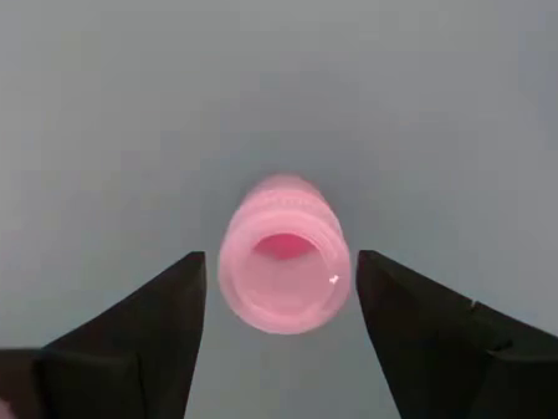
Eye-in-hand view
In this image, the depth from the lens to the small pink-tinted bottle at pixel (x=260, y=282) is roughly 10 cm.
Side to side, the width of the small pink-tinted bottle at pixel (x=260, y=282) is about 3 cm.
